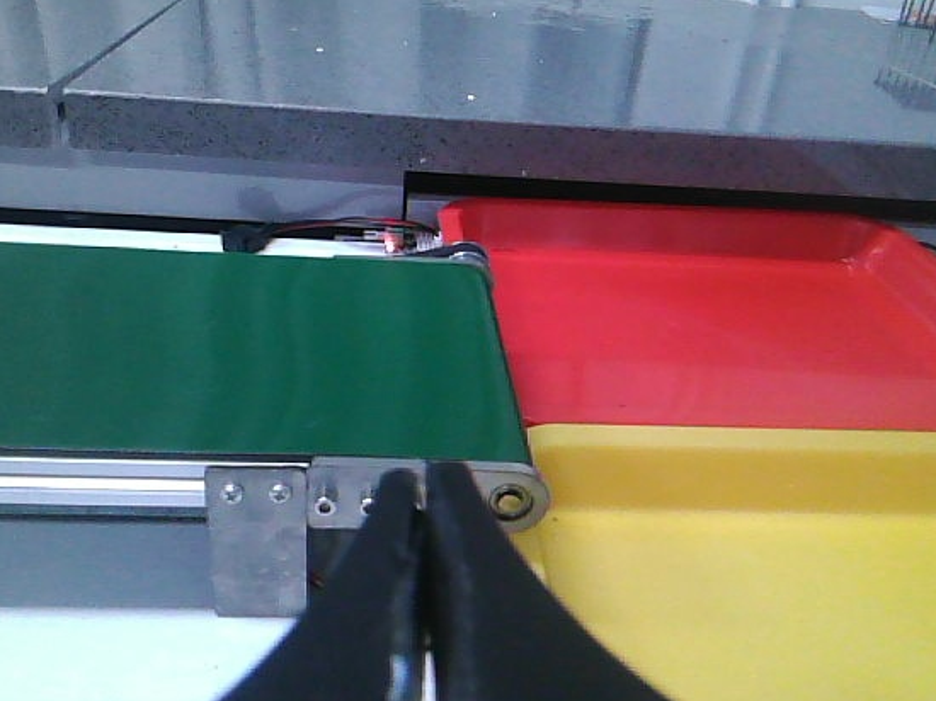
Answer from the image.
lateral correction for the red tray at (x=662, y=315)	0.154 metres to the right.
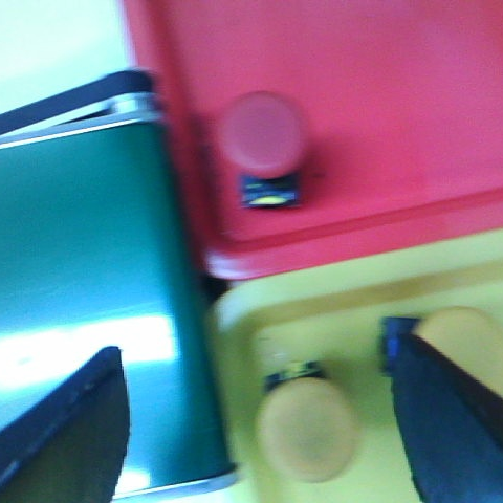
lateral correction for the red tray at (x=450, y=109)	0.113 metres to the right.
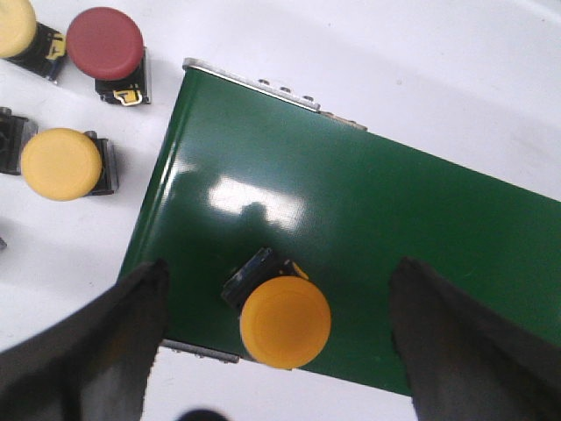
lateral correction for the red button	0.090 metres to the left.
